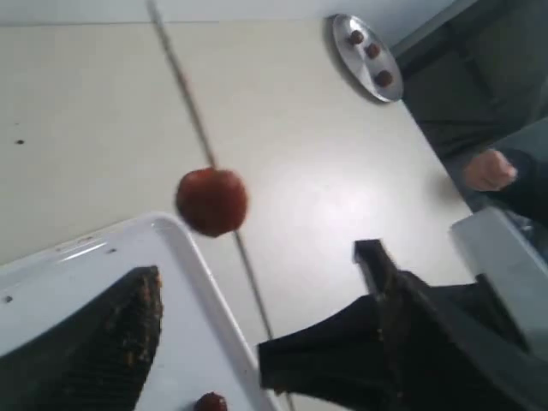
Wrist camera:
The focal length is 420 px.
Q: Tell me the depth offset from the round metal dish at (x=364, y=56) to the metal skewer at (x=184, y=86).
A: about -343 mm
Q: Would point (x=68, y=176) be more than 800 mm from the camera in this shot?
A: no
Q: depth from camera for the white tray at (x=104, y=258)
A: about 352 mm
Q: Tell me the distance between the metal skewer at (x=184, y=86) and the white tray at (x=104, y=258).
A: about 229 mm
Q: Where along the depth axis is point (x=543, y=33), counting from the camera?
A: about 2789 mm
